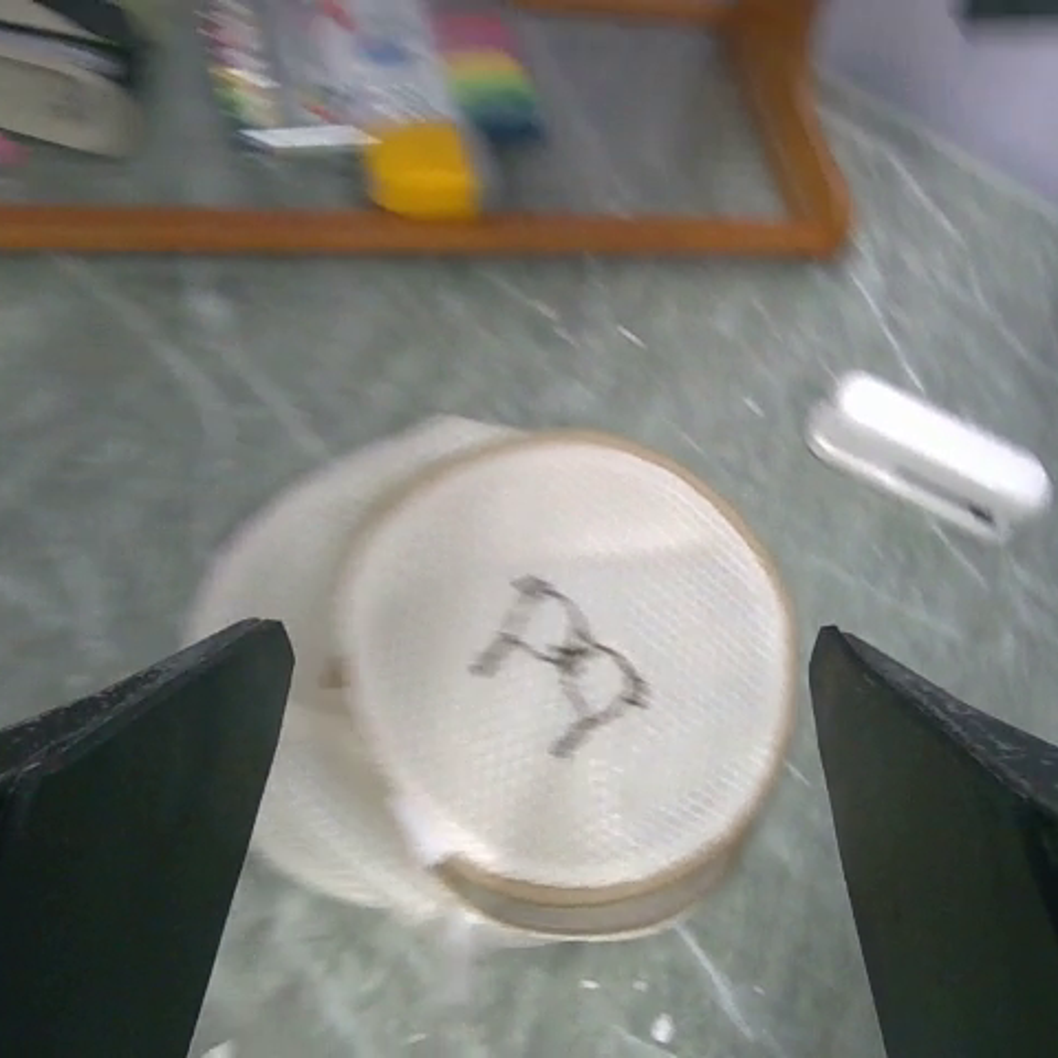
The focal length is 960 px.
dist the small white bar at pixel (x=933, y=457) to the object at pixel (x=569, y=686) in mm? Number only.
208
How wide does the small white bar at pixel (x=933, y=457) measure in mm? Number only.
44
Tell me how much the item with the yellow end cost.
Can't tell from a photo.
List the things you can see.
Round pale mesh item with dark marking, white oblong object, orange-brown frame, yellow-ended item, rainbow-striped item, green marbled surface, two dark gripper jaws.
depth of the object at pixel (x=569, y=686)
(in mm) Number only.
309
How far off is the small white bar at pixel (x=933, y=457) from whoever took this picture in mm? Number only.
417
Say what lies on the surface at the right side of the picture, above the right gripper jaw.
It is a small, glossy white object with a long rounded shape, which looks like a stapler.
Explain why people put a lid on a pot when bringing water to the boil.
A lid traps heat and steam, so the water boils sooner and less energy is wasted.
